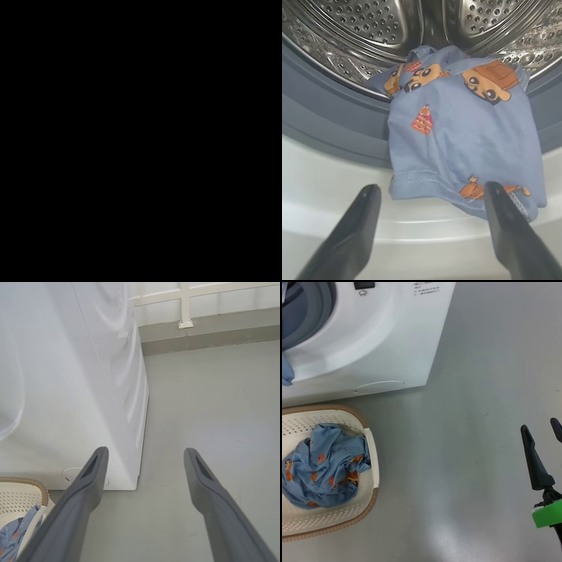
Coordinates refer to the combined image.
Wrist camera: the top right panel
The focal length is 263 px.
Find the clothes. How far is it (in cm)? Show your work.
Location: (466, 140)
Edges: (389, 148), (534, 123)
Size in pixels = √((534 − 389)² + (148 − 123)²) = 147 px
Physical size ≈ 9.9 cm
Distance = focal length × physical size / size in pixels = 263 × 9.9 / 147 = 17.7 cm
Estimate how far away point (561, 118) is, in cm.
18.6
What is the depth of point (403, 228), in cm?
23.6
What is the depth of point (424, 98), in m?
0.181
